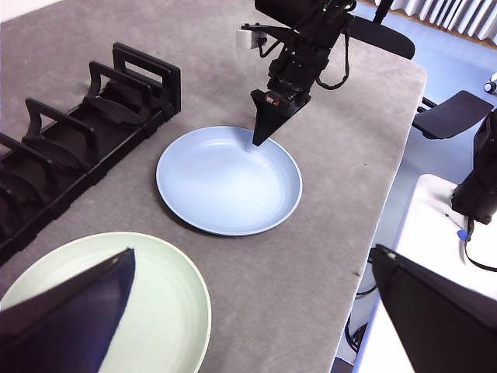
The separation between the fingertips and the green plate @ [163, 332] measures 27.3 centimetres.
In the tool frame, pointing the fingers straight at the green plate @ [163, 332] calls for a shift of 9.2 centimetres to the left and 19.2 centimetres down.
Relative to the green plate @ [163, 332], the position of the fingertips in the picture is higher.
